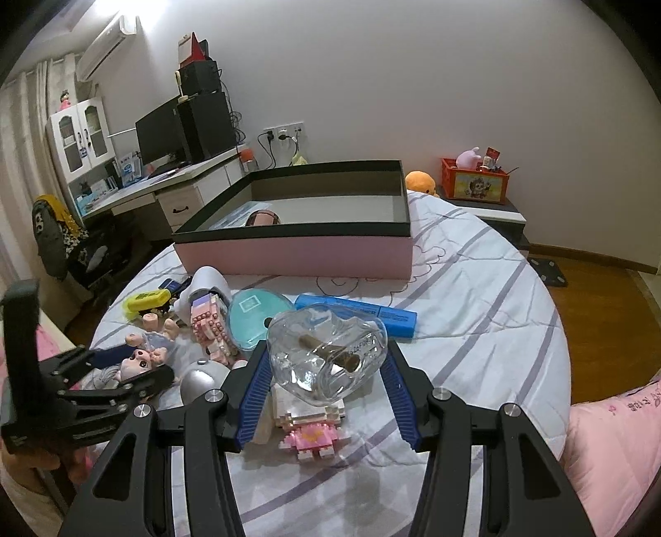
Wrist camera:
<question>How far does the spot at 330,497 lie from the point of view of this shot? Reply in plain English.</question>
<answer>Somewhere near 4.1 inches.</answer>
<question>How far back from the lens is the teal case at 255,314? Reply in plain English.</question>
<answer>It's 7.5 inches away.</answer>
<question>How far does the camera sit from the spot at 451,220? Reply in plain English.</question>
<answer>The depth is 12.0 inches.</answer>
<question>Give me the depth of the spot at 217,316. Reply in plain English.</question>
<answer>6.9 inches from the camera.</answer>
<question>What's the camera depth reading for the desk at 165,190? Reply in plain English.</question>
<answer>Estimated at 40.1 inches.</answer>
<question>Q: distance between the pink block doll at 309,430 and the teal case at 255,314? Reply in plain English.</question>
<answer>Approximately 3.8 inches.</answer>
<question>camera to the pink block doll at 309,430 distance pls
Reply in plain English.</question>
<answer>5.0 inches, roughly.</answer>
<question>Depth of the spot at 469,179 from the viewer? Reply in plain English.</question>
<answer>38.5 inches.</answer>
